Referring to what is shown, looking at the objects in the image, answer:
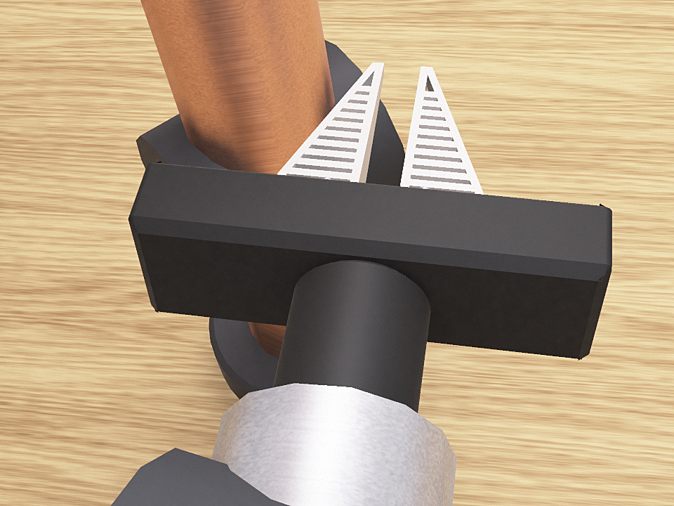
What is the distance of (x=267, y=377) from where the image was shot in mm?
685

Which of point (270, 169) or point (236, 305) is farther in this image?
point (270, 169)

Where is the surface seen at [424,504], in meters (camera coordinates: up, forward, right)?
(-0.070, 0.311, 0.024)

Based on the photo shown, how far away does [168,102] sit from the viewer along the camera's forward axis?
0.866 metres

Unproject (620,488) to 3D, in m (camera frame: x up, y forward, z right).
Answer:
(-0.139, 0.660, 0.167)

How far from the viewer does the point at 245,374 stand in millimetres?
688

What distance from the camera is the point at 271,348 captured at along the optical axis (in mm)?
684

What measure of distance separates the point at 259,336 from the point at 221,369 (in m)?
0.040

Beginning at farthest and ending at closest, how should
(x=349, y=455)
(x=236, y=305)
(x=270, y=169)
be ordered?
(x=270, y=169)
(x=236, y=305)
(x=349, y=455)

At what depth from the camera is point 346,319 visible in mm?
349

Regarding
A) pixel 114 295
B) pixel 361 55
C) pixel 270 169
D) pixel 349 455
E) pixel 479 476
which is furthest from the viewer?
pixel 361 55

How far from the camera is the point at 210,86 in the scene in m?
0.483

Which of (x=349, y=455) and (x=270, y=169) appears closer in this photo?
(x=349, y=455)

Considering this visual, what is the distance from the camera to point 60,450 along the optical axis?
0.711 meters

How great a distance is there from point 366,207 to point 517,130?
46.6cm

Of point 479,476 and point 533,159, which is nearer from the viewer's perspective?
point 479,476

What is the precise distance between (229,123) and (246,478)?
22.9 centimetres

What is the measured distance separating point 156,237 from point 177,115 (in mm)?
198

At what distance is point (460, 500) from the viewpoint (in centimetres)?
66.6

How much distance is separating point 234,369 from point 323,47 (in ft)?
0.820

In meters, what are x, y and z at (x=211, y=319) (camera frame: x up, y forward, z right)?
(-0.042, 0.714, -0.080)

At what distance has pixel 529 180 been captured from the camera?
79.0 centimetres

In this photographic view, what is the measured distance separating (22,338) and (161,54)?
33.7 centimetres
